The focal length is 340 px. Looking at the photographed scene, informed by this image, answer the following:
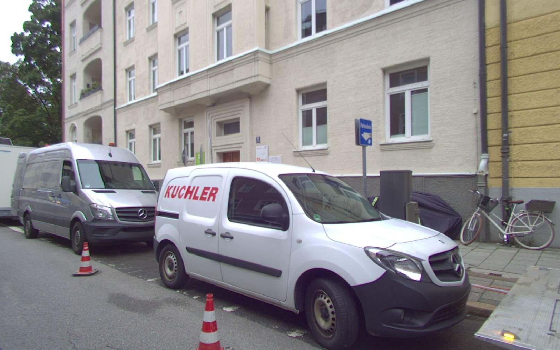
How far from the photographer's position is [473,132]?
26.6 feet

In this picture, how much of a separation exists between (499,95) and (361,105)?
10.8 ft

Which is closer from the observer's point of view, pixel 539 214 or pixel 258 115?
pixel 539 214

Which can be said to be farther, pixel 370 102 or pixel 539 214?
pixel 370 102

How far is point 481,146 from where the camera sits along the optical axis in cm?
801

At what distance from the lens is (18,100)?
3692cm

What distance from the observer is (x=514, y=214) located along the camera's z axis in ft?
24.1

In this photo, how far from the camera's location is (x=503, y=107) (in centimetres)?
773

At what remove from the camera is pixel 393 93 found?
31.4 ft

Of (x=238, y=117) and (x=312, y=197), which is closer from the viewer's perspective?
(x=312, y=197)

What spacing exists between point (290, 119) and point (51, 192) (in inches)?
285

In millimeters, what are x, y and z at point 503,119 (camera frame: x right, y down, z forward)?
(4812, -1167, 7718)

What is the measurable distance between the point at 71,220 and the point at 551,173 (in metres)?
10.0

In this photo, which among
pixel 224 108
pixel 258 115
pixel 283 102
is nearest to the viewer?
pixel 283 102

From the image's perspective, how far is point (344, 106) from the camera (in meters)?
10.3

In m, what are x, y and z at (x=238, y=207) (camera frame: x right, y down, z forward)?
(-0.52, 0.40, 4.25)

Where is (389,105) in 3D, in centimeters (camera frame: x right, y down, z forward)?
(297, -186, 962)

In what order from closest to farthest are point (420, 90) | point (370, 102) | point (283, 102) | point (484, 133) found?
point (484, 133) < point (420, 90) < point (370, 102) < point (283, 102)

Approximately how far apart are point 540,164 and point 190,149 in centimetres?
1277

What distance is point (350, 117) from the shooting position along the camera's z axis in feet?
33.3

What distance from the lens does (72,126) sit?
25.9 metres

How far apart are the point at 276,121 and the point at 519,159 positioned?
7.00 metres

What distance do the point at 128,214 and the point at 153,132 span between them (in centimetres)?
1196
